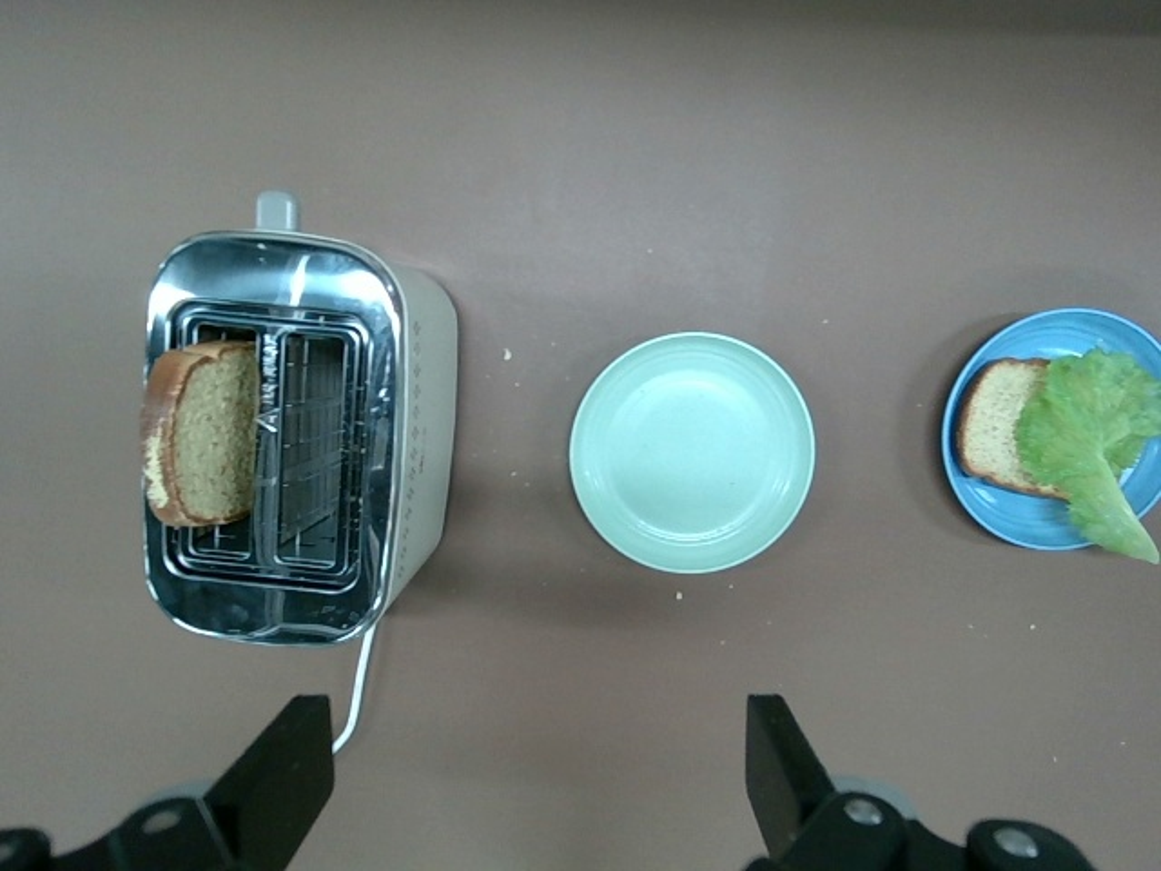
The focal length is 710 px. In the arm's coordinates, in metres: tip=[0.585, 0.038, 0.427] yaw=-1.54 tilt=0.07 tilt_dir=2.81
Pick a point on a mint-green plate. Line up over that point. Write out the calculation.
Mint-green plate: at (692, 452)
Where the gripper would land: (587, 439)
Error right in the picture ≈ 0.086 m
Error up in the picture ≈ -0.014 m
Picture right, in the arm's axes = (cos(yaw), sin(yaw)) = (cos(-1.54), sin(-1.54)) = (0.031, -1.000)
Picture up, in the arm's axes = (-sin(yaw), cos(yaw)) = (1.000, 0.031)
Move = error right * picture right + error up * picture up = 0.086 * (0.031, -1.000) + (-0.014) * (1.000, 0.031) = (-0.011, -0.086) m
Goal = tip + move = (0.585, 0.038) + (-0.011, -0.086) = (0.574, -0.048) m
Distance to move = sqrt((-0.011)^2 + (-0.086)^2) = 0.087 m
Lined up to begin with (within 0.02 m)? 0.087 >= 0.02, so no
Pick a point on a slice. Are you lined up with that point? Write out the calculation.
Slice: at (200, 409)
Where the gripper would land: (587, 439)
Error right in the picture ≈ -0.209 m
Error up in the picture ≈ 0.049 m
Picture right, in the arm's axes = (cos(yaw), sin(yaw)) = (cos(-1.54), sin(-1.54)) = (0.031, -1.000)
Picture up, in the arm's axes = (-sin(yaw), cos(yaw)) = (1.000, 0.031)
Move = error right * picture right + error up * picture up = -0.209 * (0.031, -1.000) + 0.049 * (1.000, 0.031) = (0.043, 0.211) m
Goal = tip + move = (0.585, 0.038) + (0.043, 0.211) = (0.628, 0.249) m
Distance to move = sqrt(0.043^2 + 0.211^2) = 0.215 m
Lined up (within 0.02 m)? 0.215 >= 0.02, so no
